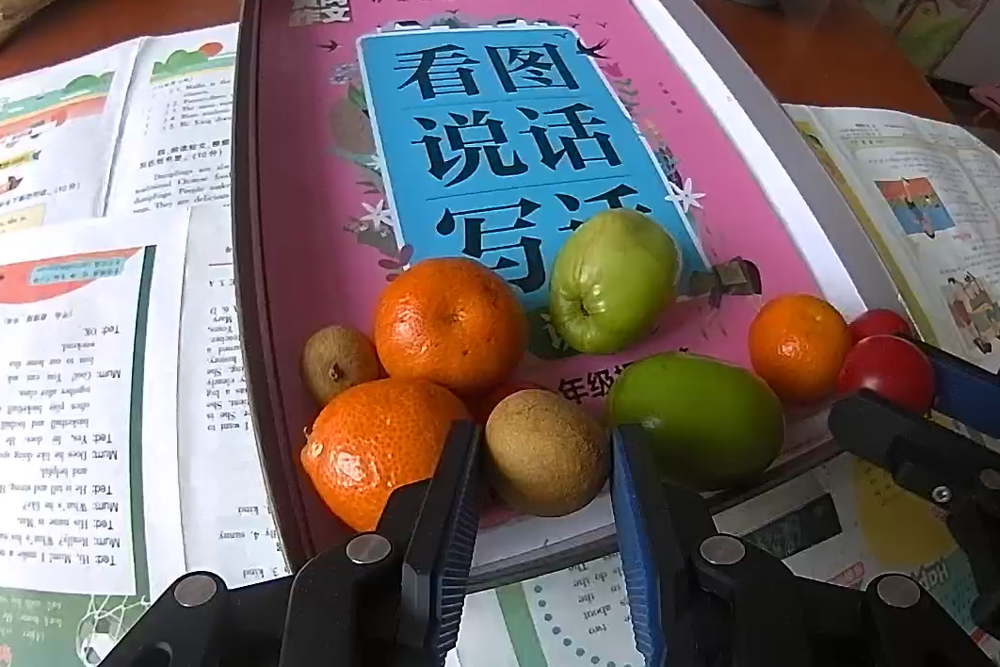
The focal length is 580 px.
Input: Placing cropped thumbnails of the green fruit near 697,415 and the brown kiwi side by side in their original left-to-right order, which would be at the right end, the brown kiwi or the green fruit near 697,415? Format: JSON
Output: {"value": "the green fruit"}
Input: To make the brown kiwi's bounding box enclose the green fruit near 697,415 as well, do you extend it on the left or right side? Format: JSON
Output: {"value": "right"}
Input: If something struck the grey shallow box near 243,170 on its left as seen in the photo, would the grey shallow box near 243,170 move toward the edge or the middle of the frame? Format: JSON
Output: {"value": "the middle"}
